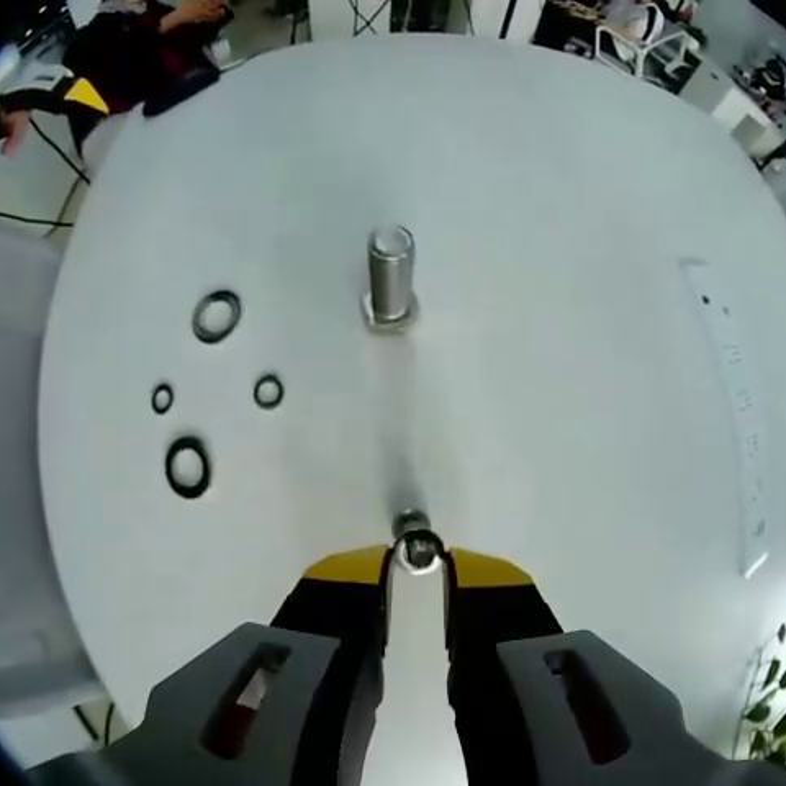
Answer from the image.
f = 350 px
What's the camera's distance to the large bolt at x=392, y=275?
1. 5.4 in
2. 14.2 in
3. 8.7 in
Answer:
1.
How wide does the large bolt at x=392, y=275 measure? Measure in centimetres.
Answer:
1.8 cm
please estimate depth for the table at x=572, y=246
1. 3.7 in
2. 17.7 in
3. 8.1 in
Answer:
3.
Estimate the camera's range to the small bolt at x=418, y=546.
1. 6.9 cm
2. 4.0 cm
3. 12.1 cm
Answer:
3.
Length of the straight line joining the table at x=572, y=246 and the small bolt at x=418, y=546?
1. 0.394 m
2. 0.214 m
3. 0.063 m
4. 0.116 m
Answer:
2.
